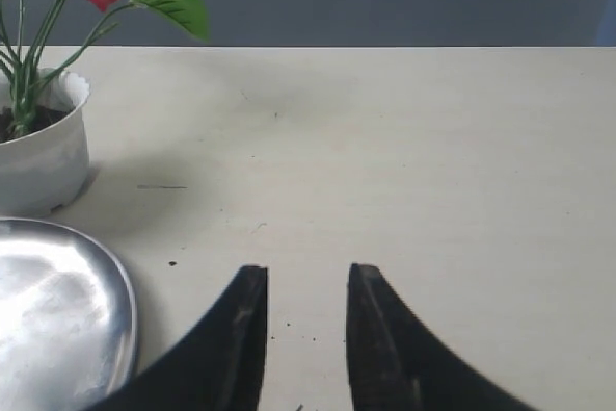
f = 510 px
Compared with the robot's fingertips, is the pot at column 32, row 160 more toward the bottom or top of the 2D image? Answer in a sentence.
The pot at column 32, row 160 is nearer the top of the 2D image than the robot's fingertips.
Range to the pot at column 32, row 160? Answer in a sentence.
The camera is 0.369 m from the pot at column 32, row 160.
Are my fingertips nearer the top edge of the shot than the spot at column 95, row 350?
Yes.
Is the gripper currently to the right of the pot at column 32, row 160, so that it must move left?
Yes
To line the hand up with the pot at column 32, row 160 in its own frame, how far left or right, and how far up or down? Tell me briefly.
Move 0.196 m left and 0.054 m down.
